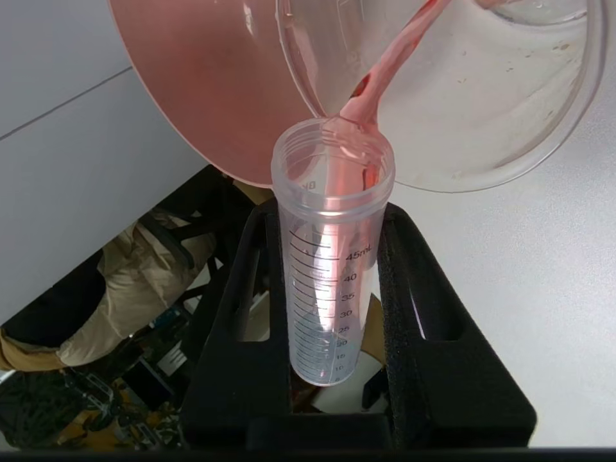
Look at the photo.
Q1. How far away does point (x=179, y=235) sit from the point where this was shot?
A1. 1050 mm

Q2. What distance separates point (x=42, y=390) from point (x=386, y=43)?
A2. 2968 mm

Q3. which one is more distant point (x=164, y=203) or point (x=42, y=390)
A3. point (x=42, y=390)

Q4. Which has the lower depth value, point (x=453, y=122) or point (x=545, y=357)?
A4. point (x=453, y=122)

Q5. How far is point (x=386, y=43) from me, looking through this camera?
A5. 226 mm

Q6. Could you estimate how far point (x=357, y=66) is from the camera?
A6. 245 mm

Q7. Quick check: how far is point (x=164, y=203) from point (x=357, y=66)?
A7. 856 mm

